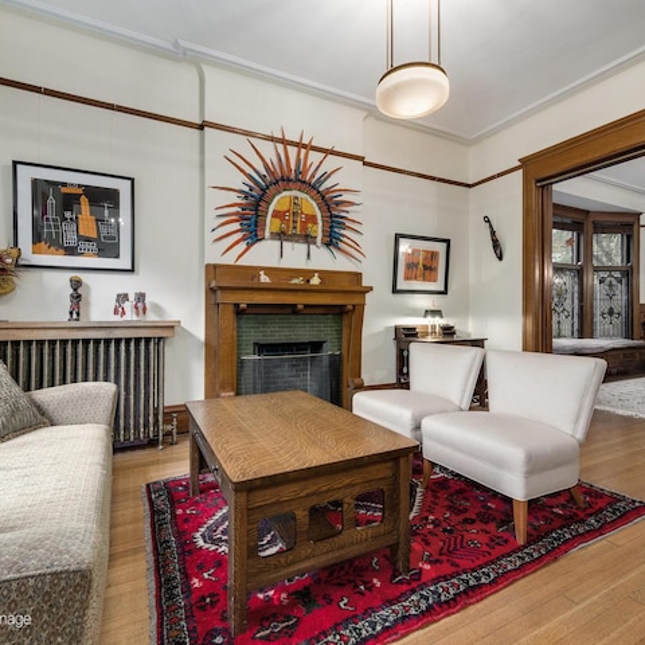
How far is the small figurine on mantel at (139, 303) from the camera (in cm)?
310.9
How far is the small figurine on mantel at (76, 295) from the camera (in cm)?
288.1
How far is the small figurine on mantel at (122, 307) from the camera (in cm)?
304.1
